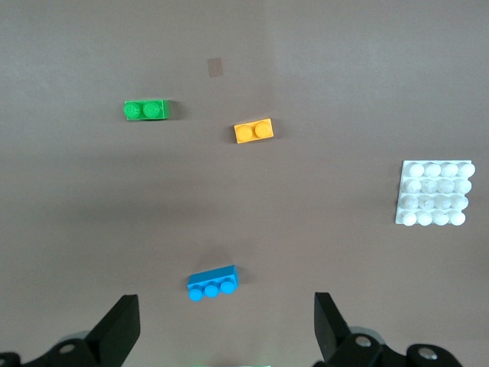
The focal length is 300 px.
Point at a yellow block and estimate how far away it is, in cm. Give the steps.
Pixel: (257, 130)
Opposite edges: (236, 134), (271, 127)
Span in the image = sqrt((271 - 236)^2 + (134 - 127)^2) = 36 px
Physical span: about 5.9 cm
Depth = focal length * physical span / span in the image = 300 * 5.9 / 36 = 49.2 cm
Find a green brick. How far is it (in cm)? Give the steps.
Pixel: (151, 108)
Opposite edges: (124, 110), (169, 109)
Span in the image = sqrt((169 - 124)^2 + (110 - 109)^2) = 45 px
Physical span: about 7.2 cm
Depth = focal length * physical span / span in the image = 300 * 7.2 / 45 = 48.0 cm
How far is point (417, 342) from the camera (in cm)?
66.1
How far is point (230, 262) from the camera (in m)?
0.603
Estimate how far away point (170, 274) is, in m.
0.609
